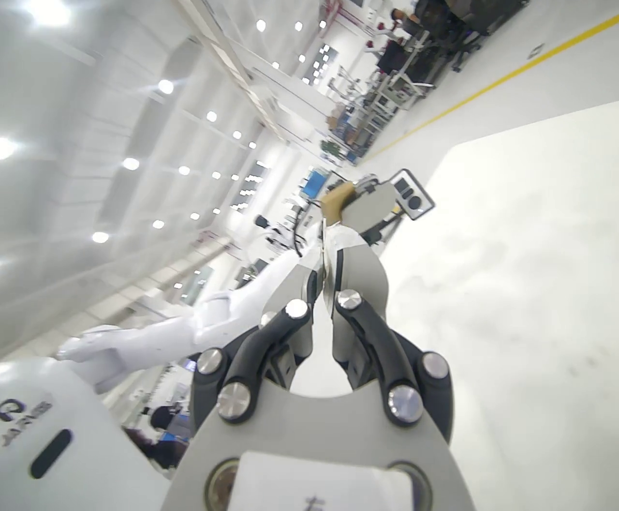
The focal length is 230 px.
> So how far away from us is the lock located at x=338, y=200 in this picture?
Depth: 21cm.
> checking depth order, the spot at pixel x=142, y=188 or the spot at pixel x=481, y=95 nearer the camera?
The spot at pixel x=481, y=95 is closer.
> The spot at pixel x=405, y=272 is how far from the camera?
53cm or so.
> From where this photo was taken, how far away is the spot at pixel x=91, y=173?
310cm from the camera.
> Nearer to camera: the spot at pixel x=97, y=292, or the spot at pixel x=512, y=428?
Going with the spot at pixel x=512, y=428.
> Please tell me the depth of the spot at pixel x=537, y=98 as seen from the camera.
It's 141cm away.
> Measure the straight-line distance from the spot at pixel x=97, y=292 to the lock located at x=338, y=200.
About 575cm apart.
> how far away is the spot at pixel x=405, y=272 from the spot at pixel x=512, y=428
It's about 35cm.
